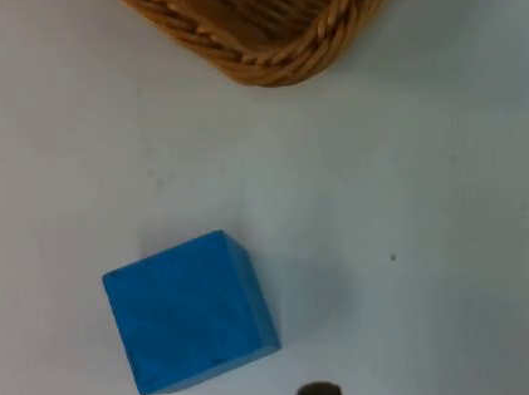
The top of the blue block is 4.9 centimeters above the table.
